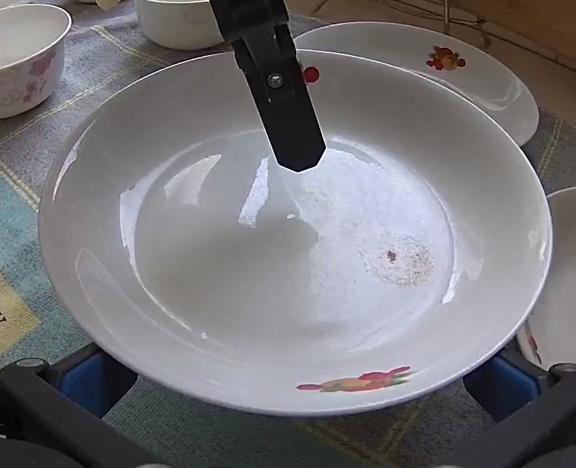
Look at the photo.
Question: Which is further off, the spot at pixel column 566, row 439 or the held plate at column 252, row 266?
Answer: The held plate at column 252, row 266 is deeper.

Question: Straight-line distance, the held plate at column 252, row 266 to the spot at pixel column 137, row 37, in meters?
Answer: Best guess: 0.330 m.

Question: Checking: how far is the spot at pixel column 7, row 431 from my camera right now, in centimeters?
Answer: Maybe 7.9 cm.

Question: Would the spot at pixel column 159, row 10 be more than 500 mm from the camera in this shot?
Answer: no

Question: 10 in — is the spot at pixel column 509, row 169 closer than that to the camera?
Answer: yes

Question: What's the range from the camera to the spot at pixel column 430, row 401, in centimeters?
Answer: I'd say 19.6 cm.

